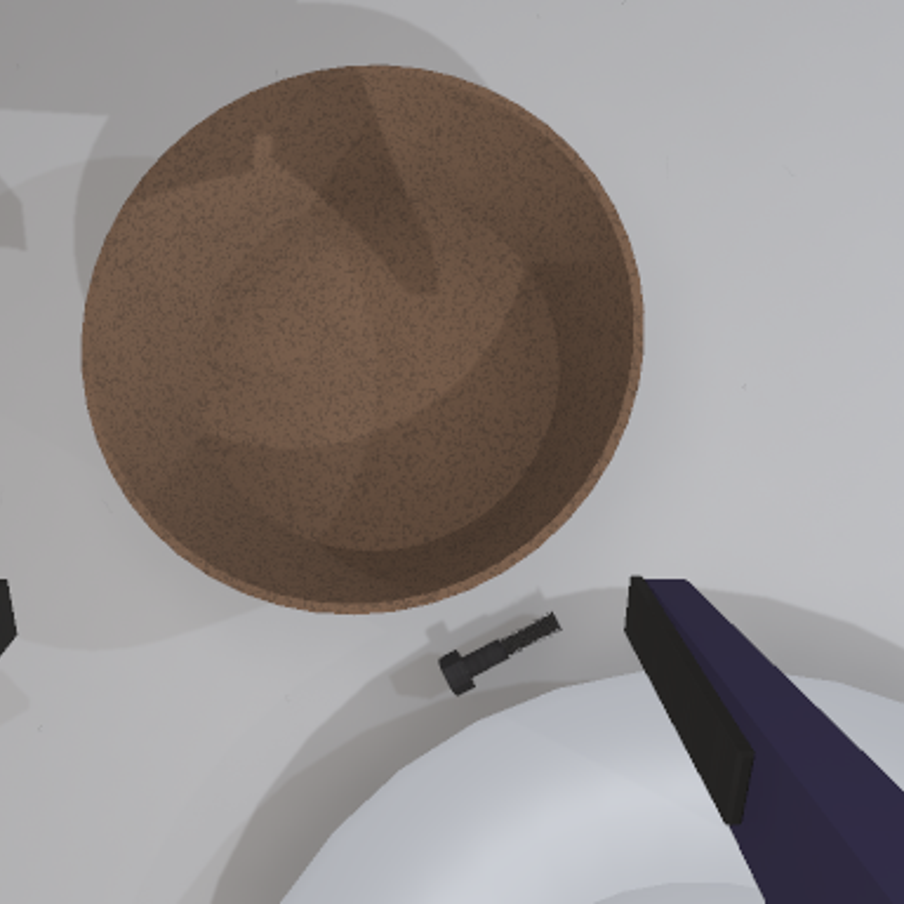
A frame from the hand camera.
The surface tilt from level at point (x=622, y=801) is 15 deg.
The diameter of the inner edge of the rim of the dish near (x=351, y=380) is 128 mm.
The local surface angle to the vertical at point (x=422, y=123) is 18 deg.
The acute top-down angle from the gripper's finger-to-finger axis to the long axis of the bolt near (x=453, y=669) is 27 deg.
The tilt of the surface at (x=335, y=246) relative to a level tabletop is 0 deg.
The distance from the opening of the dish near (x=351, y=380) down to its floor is 38 mm.
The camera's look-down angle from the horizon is 81 deg.
